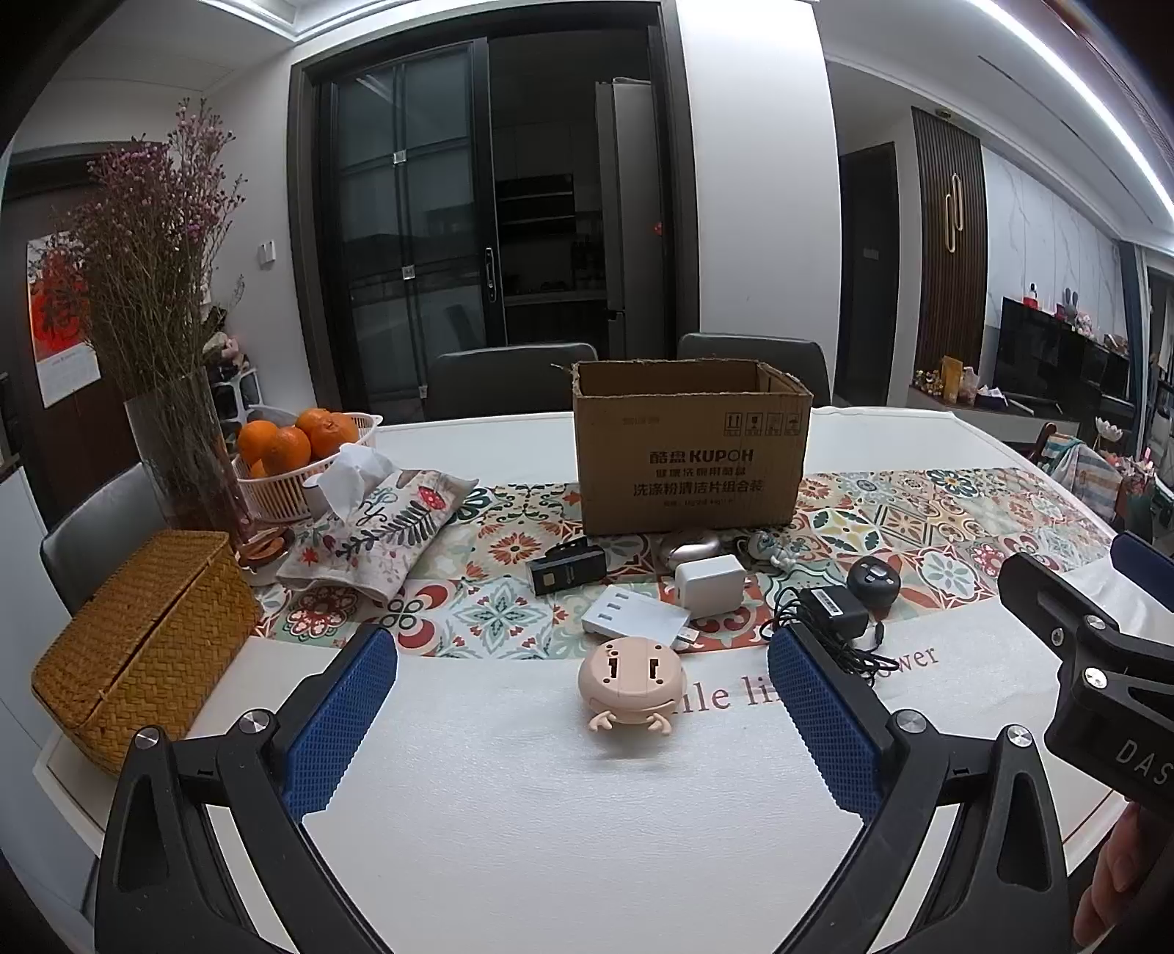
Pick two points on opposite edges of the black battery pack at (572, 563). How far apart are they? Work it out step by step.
Actual size ≈ 6.8 cm
Opposite edges: (531, 573), (605, 556)
Size in the image = √((605 − 531)² + (573 − 556)²) = 76 px
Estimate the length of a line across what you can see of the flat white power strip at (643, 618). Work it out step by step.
Actual size ≈ 7.5 cm
Opposite edges: (590, 605), (682, 628)
Size in the image = √((682 − 590)² + (628 − 605)²) = 95 px
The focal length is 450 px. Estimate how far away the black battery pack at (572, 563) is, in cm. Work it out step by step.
Depth = focal length × actual size ÷ size in the image = 450 × 6.8 ÷ 76 = 40.3 cm
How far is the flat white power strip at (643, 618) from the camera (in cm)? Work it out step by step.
Depth = focal length × actual size ÷ size in the image = 450 × 7.5 ÷ 95 = 35.5 cm
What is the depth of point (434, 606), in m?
0.384
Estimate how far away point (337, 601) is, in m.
0.390
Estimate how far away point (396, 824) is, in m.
0.205
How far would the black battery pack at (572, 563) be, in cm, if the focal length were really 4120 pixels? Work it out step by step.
Depth = focal length × actual size ÷ size in the image = 4120 × 6.8 ÷ 76 = 368.6 cm
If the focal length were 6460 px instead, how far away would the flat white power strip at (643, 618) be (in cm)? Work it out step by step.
Depth = focal length × actual size ÷ size in the image = 6460 × 7.5 ÷ 95 = 510.0 cm
